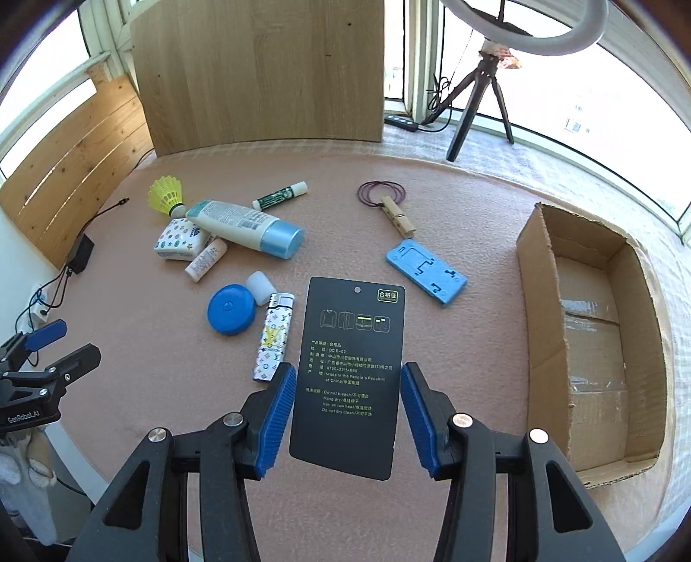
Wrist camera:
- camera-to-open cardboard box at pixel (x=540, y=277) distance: 7.4 in
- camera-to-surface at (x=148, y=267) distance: 11.3 in
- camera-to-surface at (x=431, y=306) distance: 9.1 in
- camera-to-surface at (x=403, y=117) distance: 16.4 in
